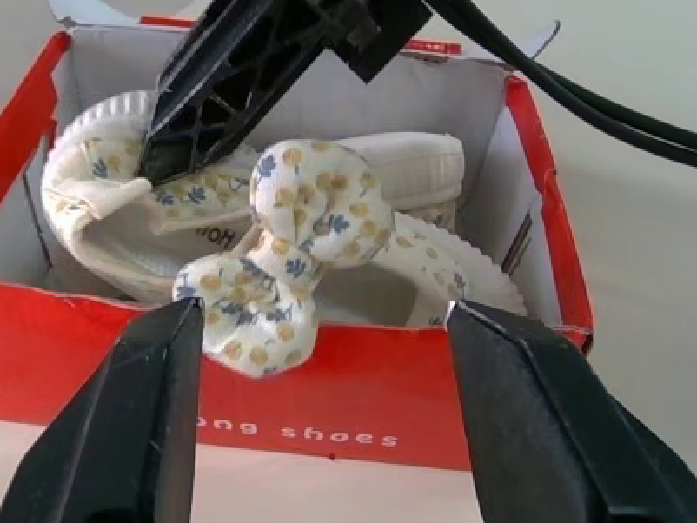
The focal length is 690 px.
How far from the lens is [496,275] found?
0.721 feet

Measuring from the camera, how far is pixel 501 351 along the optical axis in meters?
0.083

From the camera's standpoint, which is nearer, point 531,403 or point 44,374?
point 531,403

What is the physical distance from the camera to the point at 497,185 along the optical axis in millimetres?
272

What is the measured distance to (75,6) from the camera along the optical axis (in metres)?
0.266

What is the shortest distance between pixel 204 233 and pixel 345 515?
0.096 meters

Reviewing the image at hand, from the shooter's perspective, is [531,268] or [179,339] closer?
[179,339]

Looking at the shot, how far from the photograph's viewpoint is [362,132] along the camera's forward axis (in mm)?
290

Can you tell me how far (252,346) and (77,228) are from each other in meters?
0.065

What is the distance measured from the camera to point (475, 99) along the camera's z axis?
28.1cm

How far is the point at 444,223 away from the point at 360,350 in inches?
3.73

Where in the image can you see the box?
(237,391)

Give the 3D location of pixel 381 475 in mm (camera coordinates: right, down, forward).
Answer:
(10, 69, 219)

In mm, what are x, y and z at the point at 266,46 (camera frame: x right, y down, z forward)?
(-21, -55, 175)

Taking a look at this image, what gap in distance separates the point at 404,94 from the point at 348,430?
140 millimetres

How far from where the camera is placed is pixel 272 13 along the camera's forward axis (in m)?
0.169

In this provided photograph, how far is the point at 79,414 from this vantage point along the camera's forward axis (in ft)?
0.220

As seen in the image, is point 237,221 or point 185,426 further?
point 237,221
